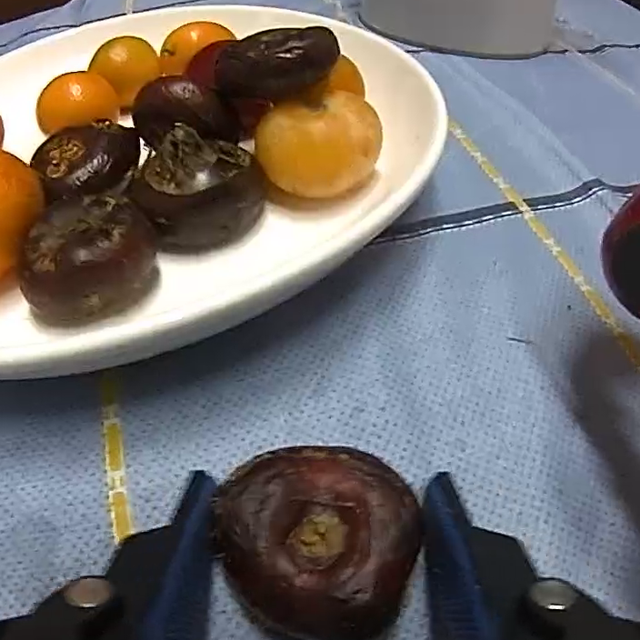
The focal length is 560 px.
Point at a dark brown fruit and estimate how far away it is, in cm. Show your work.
Location: (319, 533)
Edges: (217, 546), (420, 546)
Span in the image = 420 - 217 = 203 px
True span ≈ 4.1 cm
Depth = focal length * true span / span in the image = 560 * 4.1 / 203 = 11.3 cm
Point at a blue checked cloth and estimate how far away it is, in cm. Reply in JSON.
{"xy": [556, 467], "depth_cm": 13.5}
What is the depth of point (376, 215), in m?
0.137
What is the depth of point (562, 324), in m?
0.167
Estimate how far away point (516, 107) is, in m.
0.259
